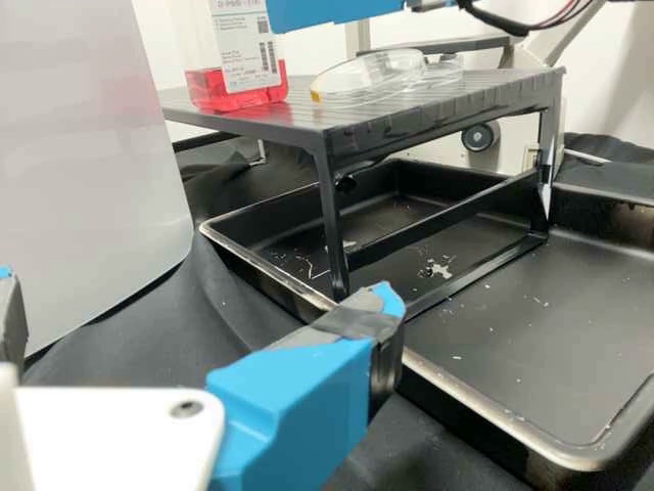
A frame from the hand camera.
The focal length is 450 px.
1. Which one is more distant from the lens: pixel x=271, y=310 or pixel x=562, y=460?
pixel x=271, y=310
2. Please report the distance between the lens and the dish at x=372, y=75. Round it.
approximately 35 cm
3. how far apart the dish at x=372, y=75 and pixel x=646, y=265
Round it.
approximately 27 cm
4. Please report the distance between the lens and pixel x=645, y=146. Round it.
approximately 64 cm
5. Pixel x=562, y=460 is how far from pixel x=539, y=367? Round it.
approximately 12 cm
